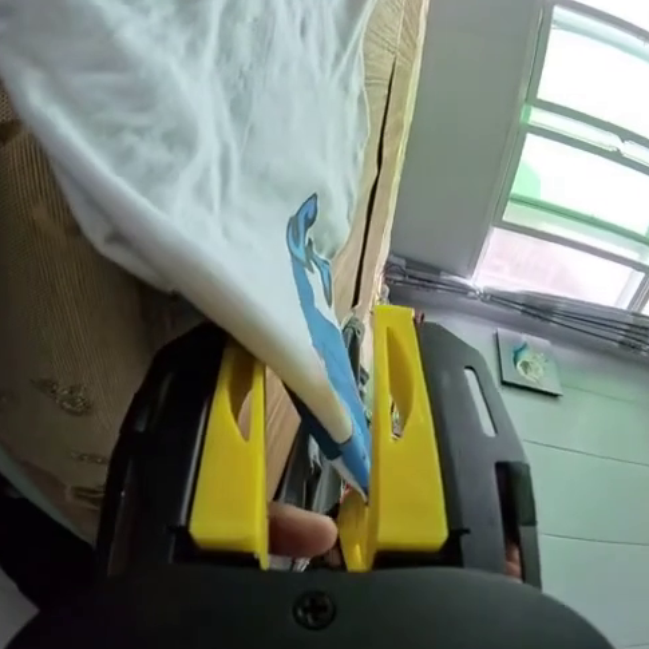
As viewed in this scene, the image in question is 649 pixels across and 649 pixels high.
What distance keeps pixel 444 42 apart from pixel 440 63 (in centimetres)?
17.6

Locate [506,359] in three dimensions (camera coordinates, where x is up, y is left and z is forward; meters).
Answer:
(-0.308, -1.612, 3.135)

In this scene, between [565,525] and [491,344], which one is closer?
[565,525]

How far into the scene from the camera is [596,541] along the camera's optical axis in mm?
1942

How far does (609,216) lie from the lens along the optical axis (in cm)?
279.7

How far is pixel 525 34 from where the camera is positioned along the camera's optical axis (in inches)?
82.84

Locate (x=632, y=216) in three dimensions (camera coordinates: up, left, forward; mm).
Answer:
(966, -2807, 2701)

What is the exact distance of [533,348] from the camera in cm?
327.2

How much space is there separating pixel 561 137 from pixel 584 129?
218 millimetres

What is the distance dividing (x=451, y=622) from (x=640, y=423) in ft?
13.151

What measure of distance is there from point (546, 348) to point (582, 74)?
2.457 meters

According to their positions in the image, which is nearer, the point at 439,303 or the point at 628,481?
the point at 628,481

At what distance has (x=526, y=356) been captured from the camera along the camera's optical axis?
3.191m

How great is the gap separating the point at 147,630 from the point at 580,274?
4.082 meters

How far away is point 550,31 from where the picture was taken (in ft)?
6.880

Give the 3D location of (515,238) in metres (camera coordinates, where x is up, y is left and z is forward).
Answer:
(0.786, -1.780, 3.217)

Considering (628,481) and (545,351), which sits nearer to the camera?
(628,481)

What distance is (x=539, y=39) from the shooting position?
6.926ft

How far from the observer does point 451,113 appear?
2605 mm

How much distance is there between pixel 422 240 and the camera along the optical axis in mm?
3325

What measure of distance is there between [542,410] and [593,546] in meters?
1.172
